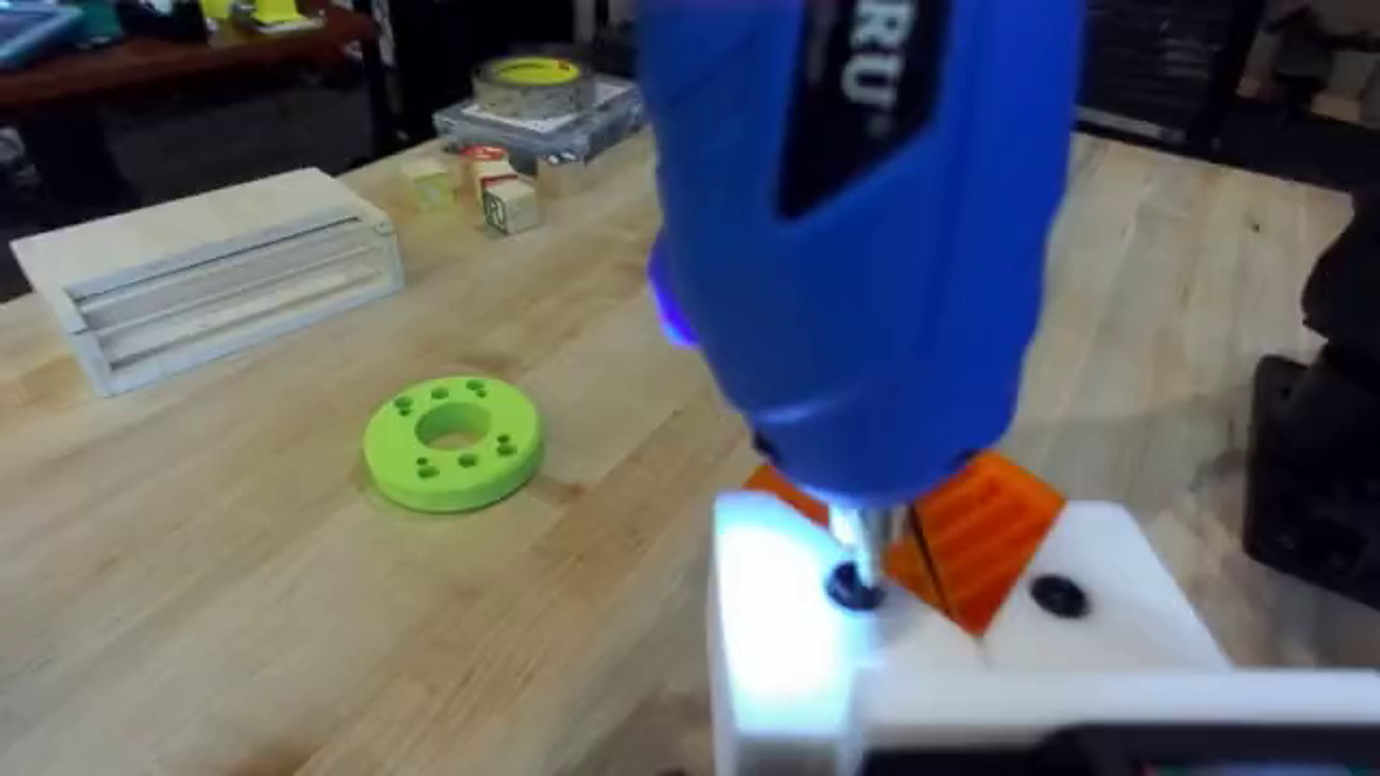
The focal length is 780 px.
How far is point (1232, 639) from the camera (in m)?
0.346
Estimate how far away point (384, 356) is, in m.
0.477
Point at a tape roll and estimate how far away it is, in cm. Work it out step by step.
Pixel: (529, 87)
Endpoints: (475, 88), (594, 88)
Size in pixels = 594 - 475 = 119 px
Physical size ≈ 10.8 cm
Depth = focal length * physical size / size in pixels = 780 * 10.8 / 119 = 70.8 cm
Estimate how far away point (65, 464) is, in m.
0.394
